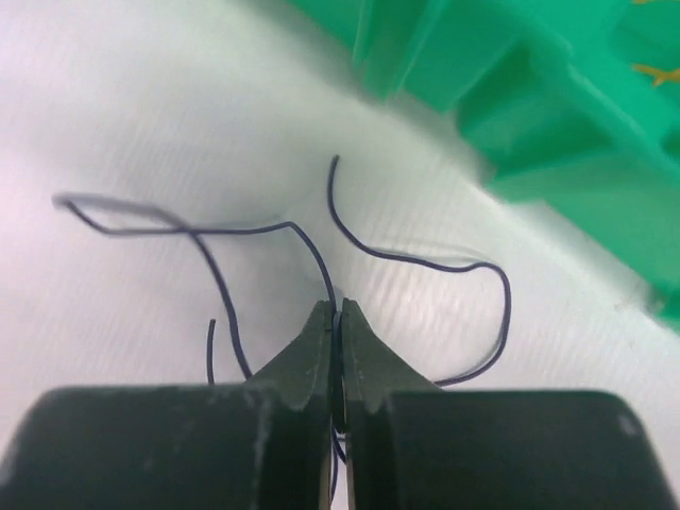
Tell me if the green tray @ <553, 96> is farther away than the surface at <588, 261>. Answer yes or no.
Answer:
no
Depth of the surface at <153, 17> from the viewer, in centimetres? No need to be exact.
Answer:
about 15 cm
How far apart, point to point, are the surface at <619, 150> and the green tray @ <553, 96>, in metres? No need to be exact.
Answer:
about 0.02 m
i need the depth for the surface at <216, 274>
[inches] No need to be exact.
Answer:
about 6 in
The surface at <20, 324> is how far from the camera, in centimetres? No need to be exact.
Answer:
about 15 cm
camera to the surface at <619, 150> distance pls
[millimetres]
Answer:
about 90 mm
